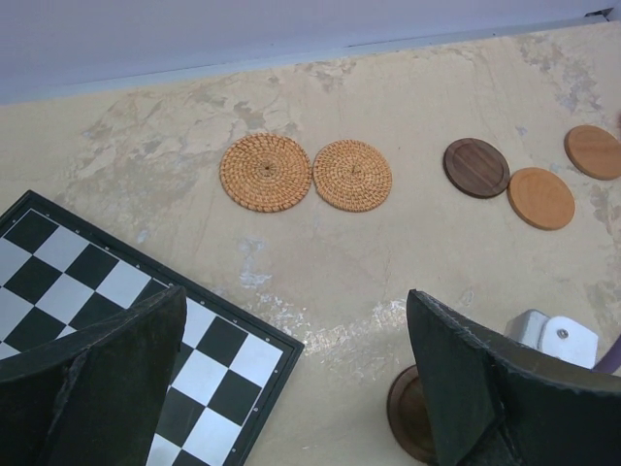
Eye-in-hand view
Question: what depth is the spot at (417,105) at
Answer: approx. 52.4 cm

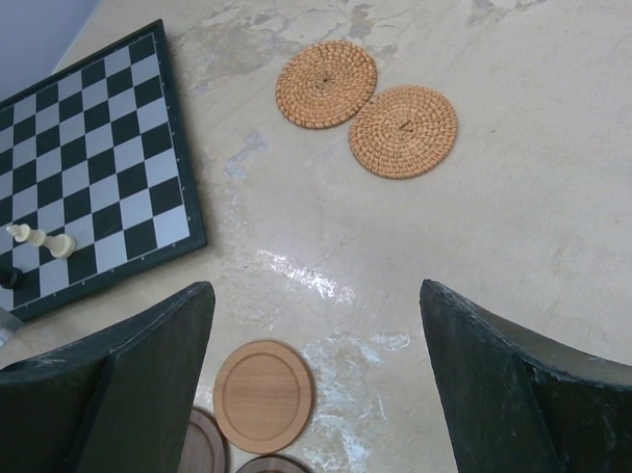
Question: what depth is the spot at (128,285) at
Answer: approx. 41.8 cm

